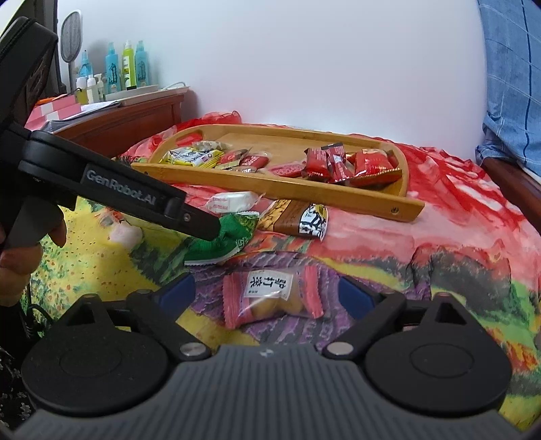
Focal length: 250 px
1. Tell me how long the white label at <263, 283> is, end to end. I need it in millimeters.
Approx. 31 millimeters
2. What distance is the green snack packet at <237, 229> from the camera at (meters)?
Approx. 0.213 meters
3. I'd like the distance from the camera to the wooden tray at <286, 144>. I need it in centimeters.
Approx. 44.0 centimeters
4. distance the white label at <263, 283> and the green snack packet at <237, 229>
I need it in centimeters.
Approx. 6.1 centimeters
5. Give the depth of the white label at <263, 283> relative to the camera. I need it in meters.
Approx. 0.167 meters
